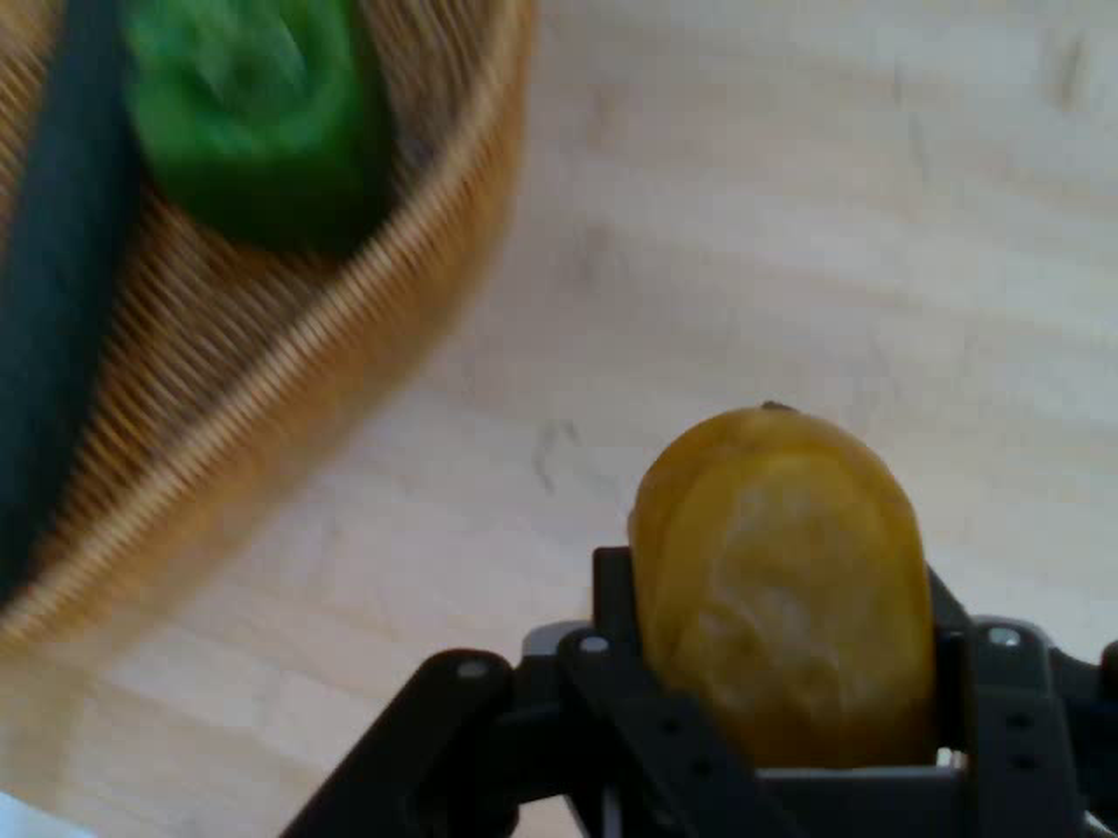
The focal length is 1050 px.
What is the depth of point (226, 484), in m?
0.306
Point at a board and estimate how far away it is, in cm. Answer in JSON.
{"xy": [841, 229], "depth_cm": 33.6}
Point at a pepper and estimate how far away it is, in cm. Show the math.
Position in the image: (262, 114)
Edges: (133, 128), (393, 128)
Span in pixels = 393 - 133 = 260 px
True span ~ 7.8 cm
Depth = focal length * true span / span in pixels = 1050 * 7.8 / 260 = 31.5 cm
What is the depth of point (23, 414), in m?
0.288
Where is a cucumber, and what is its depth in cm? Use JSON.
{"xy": [62, 262], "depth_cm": 30.9}
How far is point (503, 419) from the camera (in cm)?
34.5
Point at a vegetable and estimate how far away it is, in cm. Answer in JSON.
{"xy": [785, 585], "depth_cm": 13.9}
